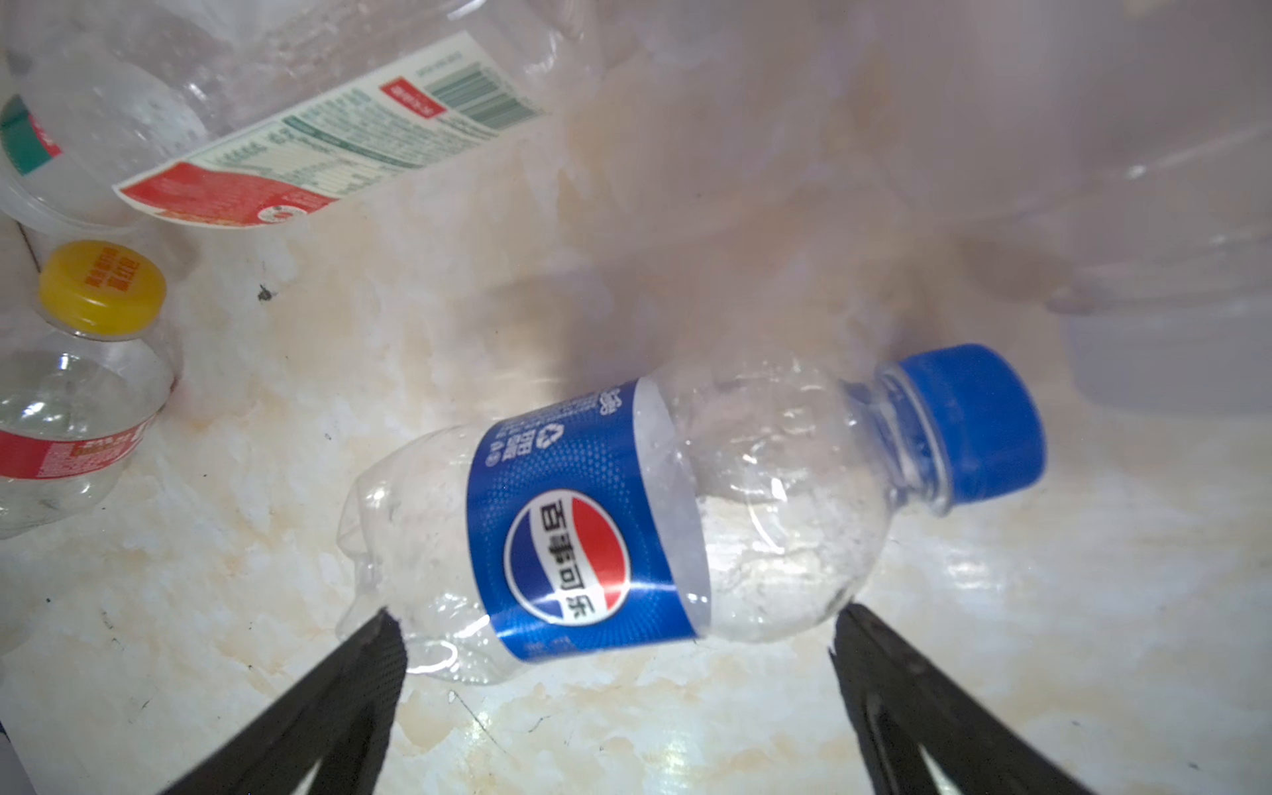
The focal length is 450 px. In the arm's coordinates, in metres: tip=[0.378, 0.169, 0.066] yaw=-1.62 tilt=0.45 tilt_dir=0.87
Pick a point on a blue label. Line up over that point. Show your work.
Blue label: pixel (576, 586)
Going straight down, the gripper lands at: (613, 631)
Offset right in the picture ≈ -0.005 m
Offset up in the picture ≈ 0.014 m
Picture right, in the arm's axes = (cos(yaw), sin(yaw)) = (cos(-1.62), sin(-1.62)) = (-0.049, -0.999)
Picture up, in the arm's axes = (-sin(yaw), cos(yaw)) = (0.999, -0.049)
Move = offset right · picture right + offset up · picture up = -0.005 · (-0.049, -0.999) + 0.014 · (0.999, -0.049) = (0.014, 0.004) m
Goal = tip + move = (0.378, 0.169) + (0.014, 0.004) = (0.392, 0.173) m
Distance to move = √(0.014² + 0.004²) = 0.015 m
Lined up already (within 0.02 m)? 0.015 < 0.02, so yes
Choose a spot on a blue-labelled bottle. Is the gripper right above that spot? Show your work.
Blue-labelled bottle: pixel (642, 481)
Going straight down, the gripper lands at: (613, 631)
Offset right in the picture ≈ 0.006 m
Offset up in the picture ≈ 0.032 m
Picture right, in the arm's axes = (cos(yaw), sin(yaw)) = (cos(-1.62), sin(-1.62)) = (-0.049, -0.999)
Picture up, in the arm's axes = (-sin(yaw), cos(yaw)) = (0.999, -0.049)
Move = offset right · picture right + offset up · picture up = 0.006 · (-0.049, -0.999) + 0.032 · (0.999, -0.049) = (0.032, -0.008) m
Goal = tip + move = (0.378, 0.169) + (0.032, -0.008) = (0.410, 0.161) m
Distance to move = √(0.032² + (-0.008)²) = 0.033 m
Lined up (within 0.02 m)? 0.033 ≥ 0.02, so no
